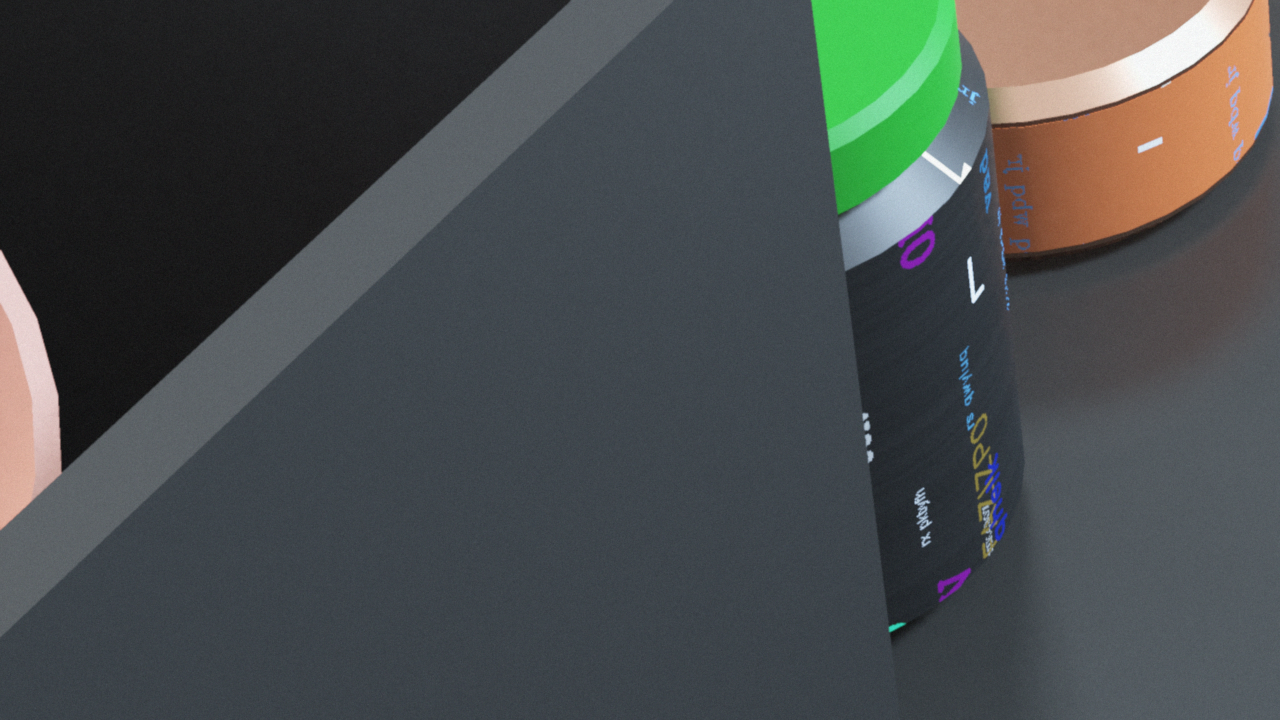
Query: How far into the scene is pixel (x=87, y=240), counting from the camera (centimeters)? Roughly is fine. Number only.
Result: 76
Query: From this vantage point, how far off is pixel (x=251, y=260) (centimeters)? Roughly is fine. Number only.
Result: 74
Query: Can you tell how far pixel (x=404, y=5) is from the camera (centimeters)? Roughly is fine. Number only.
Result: 68
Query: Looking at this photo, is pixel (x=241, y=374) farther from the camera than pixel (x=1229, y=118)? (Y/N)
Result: N
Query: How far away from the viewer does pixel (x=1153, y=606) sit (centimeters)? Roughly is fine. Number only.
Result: 79
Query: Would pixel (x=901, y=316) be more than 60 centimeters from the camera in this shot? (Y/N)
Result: Y
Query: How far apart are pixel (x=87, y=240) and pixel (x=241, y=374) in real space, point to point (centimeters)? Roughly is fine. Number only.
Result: 18
